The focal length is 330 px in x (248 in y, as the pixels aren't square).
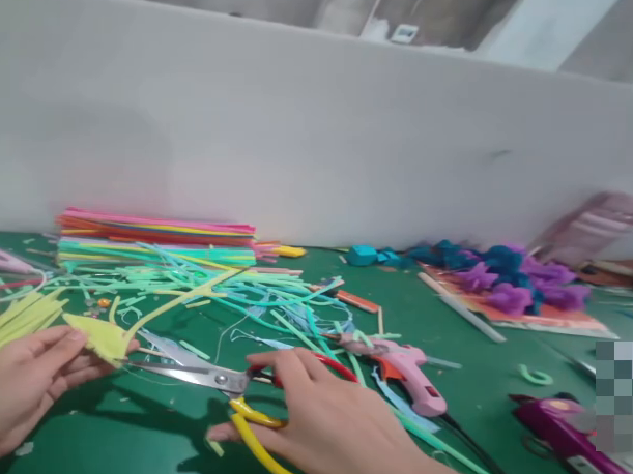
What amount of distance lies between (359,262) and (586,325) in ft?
1.183

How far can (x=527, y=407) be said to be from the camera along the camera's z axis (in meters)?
0.442

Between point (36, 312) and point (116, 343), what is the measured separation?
0.168m

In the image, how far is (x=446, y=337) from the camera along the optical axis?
0.562 meters

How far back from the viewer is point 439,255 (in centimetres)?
81.1

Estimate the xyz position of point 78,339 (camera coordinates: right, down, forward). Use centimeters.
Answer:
(-17.8, 10.4, 20.6)

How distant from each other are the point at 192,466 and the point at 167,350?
14.6 cm

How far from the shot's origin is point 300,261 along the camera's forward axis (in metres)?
0.665

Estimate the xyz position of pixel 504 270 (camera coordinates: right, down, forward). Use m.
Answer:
(0.313, 0.090, 0.779)

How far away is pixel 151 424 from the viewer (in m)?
0.238

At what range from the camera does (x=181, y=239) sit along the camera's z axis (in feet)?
1.596

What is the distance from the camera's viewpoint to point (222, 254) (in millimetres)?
517

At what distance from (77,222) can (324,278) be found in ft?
1.397

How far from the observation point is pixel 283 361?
0.796 ft

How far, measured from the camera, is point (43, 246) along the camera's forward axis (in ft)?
1.390

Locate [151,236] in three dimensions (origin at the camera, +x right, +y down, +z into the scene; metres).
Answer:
(-0.236, -0.008, 0.460)
